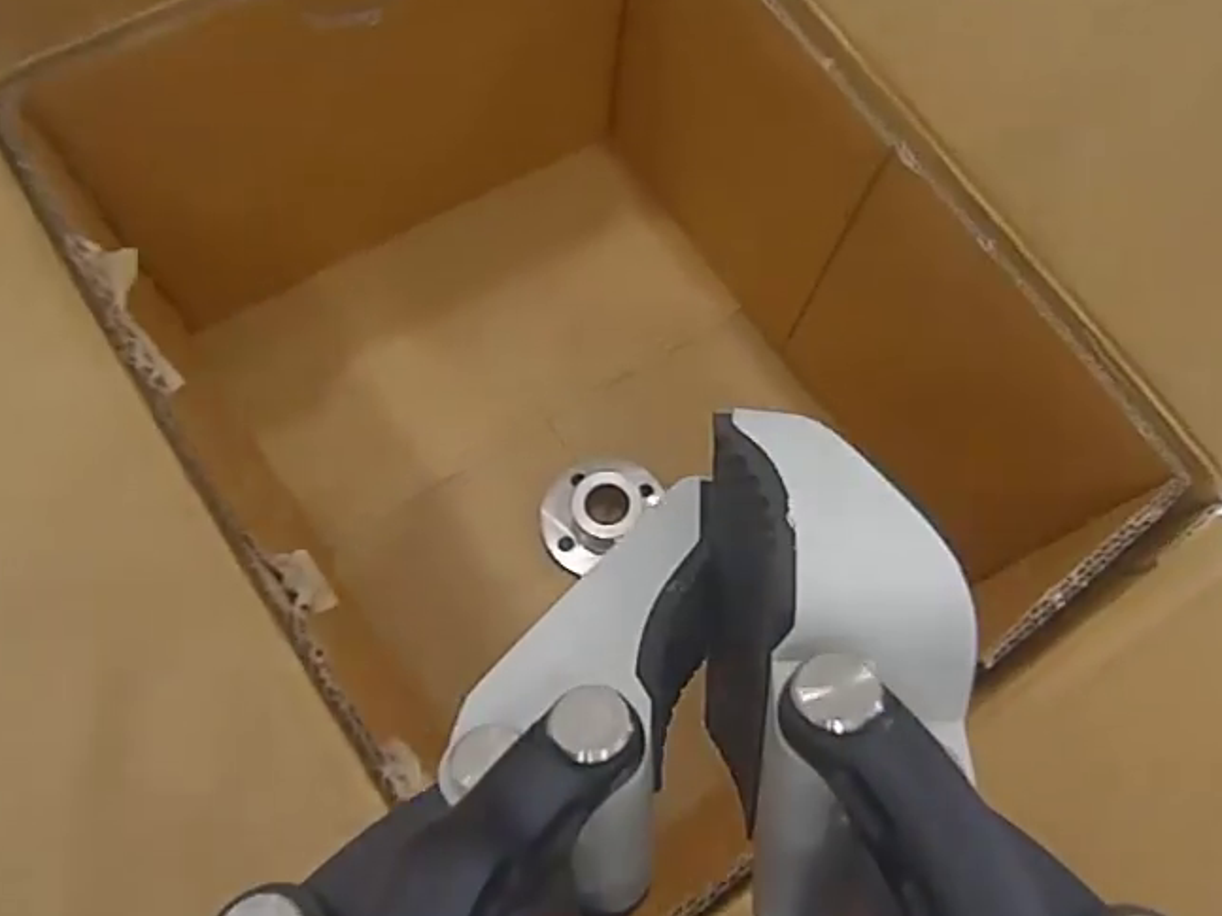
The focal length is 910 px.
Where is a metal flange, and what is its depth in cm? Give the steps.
Location: (592, 507)
Opposite edges: (546, 550), (632, 465)
Size in pixels = √((632 − 546)² + (550 − 465)²) = 121 px
Actual size ≈ 5.2 cm
Depth = focal length × actual size / size in pixels = 910 × 5.2 / 121 = 39.1 cm
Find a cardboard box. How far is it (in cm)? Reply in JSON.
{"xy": [758, 89], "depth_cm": 33.5}
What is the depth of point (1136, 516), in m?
0.264
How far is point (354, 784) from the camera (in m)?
0.204
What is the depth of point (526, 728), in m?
0.089
